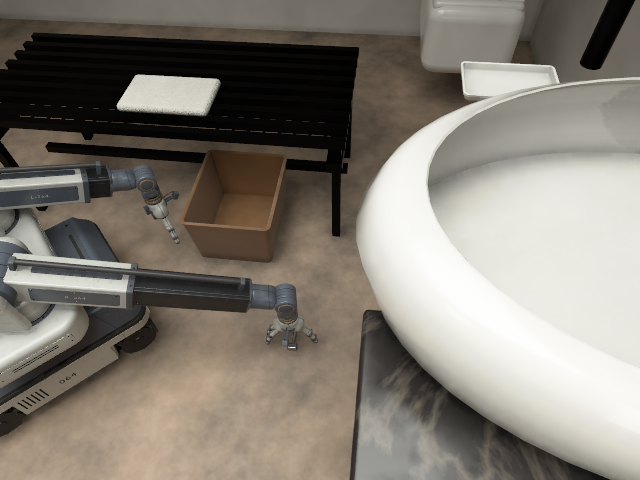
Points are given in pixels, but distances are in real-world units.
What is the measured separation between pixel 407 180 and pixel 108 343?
45.28 inches

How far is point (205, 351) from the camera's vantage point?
1500 mm

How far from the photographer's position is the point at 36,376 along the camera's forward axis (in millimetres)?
1272

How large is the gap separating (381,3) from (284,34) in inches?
22.57

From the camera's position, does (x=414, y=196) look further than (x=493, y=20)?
No

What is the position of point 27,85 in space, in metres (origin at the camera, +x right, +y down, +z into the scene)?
(-1.004, -0.530, 1.588)

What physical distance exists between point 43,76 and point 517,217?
166.0 centimetres

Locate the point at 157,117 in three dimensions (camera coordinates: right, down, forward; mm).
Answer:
(-514, -387, 1462)

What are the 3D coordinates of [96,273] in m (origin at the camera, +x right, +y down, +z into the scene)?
(-0.532, 0.080, 1.101)

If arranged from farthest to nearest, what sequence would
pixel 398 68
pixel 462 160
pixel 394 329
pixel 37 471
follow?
pixel 398 68
pixel 37 471
pixel 462 160
pixel 394 329

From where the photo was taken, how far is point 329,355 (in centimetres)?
148.0

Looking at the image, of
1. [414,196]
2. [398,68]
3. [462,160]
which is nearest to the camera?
[414,196]

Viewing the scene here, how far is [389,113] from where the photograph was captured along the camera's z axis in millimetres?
2216

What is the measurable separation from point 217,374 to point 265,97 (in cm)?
90.1

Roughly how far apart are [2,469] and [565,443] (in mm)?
1487

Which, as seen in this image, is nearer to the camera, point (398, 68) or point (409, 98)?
point (409, 98)

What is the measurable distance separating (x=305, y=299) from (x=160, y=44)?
1103 mm

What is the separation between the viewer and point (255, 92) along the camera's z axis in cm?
156.3

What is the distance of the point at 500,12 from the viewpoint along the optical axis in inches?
69.98

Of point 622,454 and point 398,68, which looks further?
point 398,68

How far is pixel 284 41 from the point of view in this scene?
2635 mm

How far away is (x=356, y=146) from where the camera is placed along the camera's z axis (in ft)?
6.824

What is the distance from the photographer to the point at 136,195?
193.1cm
